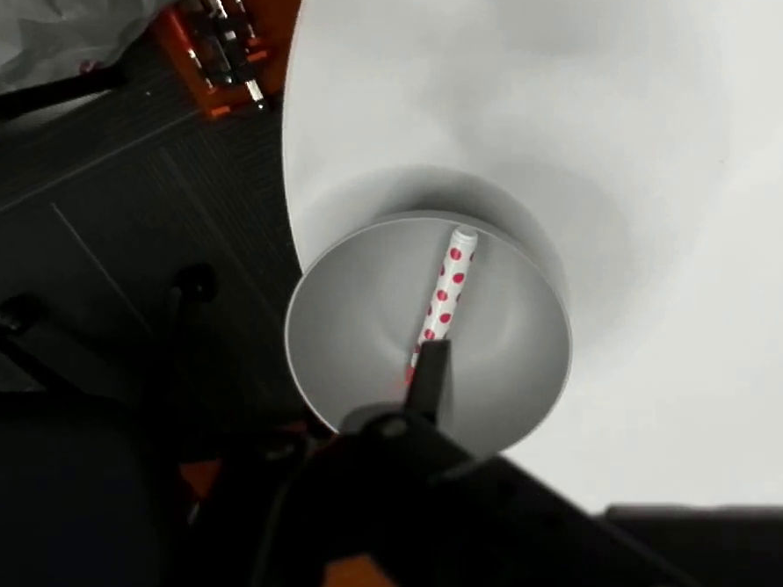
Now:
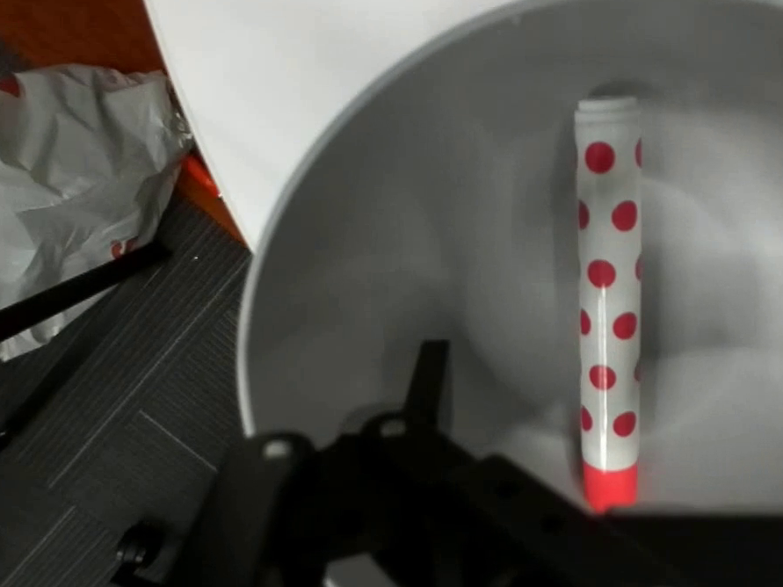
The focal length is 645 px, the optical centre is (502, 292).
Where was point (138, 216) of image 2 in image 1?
[114, 47]
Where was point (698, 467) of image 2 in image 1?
[456, 382]
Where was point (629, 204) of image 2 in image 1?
[461, 274]
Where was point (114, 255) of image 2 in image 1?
[80, 70]
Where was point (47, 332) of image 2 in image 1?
out of view
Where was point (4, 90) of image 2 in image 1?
out of view
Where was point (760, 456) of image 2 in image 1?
[483, 386]
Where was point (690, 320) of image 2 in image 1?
[475, 320]
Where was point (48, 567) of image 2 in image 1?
out of view
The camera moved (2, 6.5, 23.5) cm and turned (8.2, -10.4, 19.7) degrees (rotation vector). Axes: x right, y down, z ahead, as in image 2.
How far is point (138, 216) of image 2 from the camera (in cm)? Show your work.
In image 1: (114, 47)
Lens distortion: small
Corrected for the turn = (114, 47) rotated by (-8.2, 10.4, -19.7) degrees = (229, 271)
Shift in x = 229 - 138 = 91 px
Pixels from centre = 229 - 502 = -273 px
Depth = (focal length × move right - pixels from centre × move ahead) / shift = (645 × 2 - (-273) × 23.5) / 91 = (1290 - (-6415.5)) / 91 = 7705.5 / 91 = 84.7 cm
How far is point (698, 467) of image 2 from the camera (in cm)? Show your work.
In image 1: (456, 382)
Lens distortion: small
Corrected for the turn = (456, 382) rotated by (-8.2, 10.4, -19.7) degrees = (622, 469)
Shift in x = 622 - 698 = -76 px
Pixels from centre = 622 - 502 = 120 px
Depth = (focal length × move right - pixels from centre × move ahead) / shift = (645 × 2 - 120 × 23.5) / (-76) = (1290 - 2820) / (-76) = -1530 / (-76) = 20.1 cm
